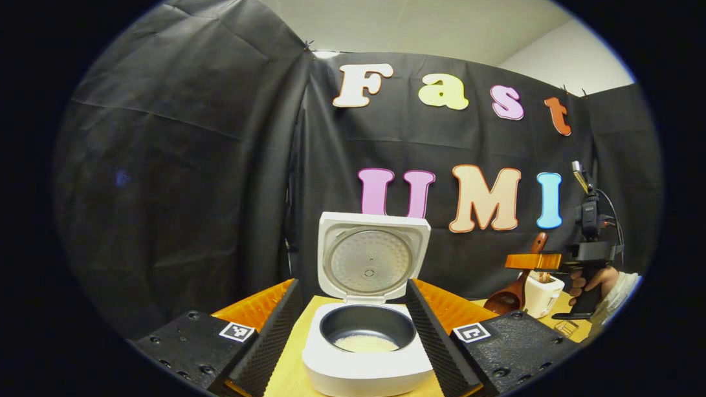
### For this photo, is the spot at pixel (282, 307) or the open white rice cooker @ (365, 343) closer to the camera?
spot at pixel (282, 307)

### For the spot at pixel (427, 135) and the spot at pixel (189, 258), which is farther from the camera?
spot at pixel (427, 135)

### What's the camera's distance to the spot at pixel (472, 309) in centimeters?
8.7

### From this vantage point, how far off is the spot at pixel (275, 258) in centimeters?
73.9

